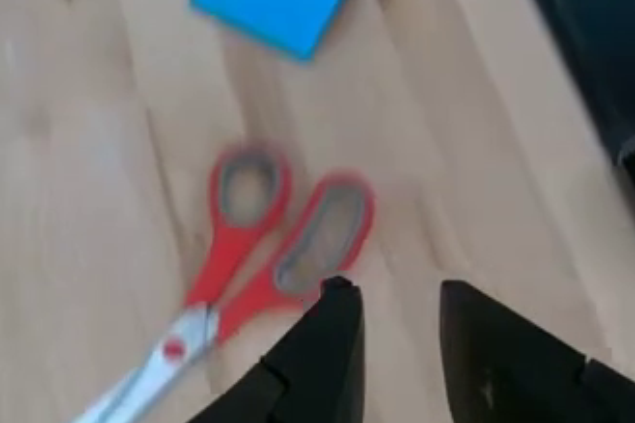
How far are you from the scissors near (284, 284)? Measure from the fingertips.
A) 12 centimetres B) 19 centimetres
B
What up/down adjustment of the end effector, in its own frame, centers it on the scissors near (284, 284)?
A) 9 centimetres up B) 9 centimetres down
B
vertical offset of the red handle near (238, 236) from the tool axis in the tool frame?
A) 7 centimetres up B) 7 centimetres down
B
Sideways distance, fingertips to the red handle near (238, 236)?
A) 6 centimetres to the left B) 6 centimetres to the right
A
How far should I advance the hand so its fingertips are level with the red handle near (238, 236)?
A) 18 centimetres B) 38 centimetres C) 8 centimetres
A
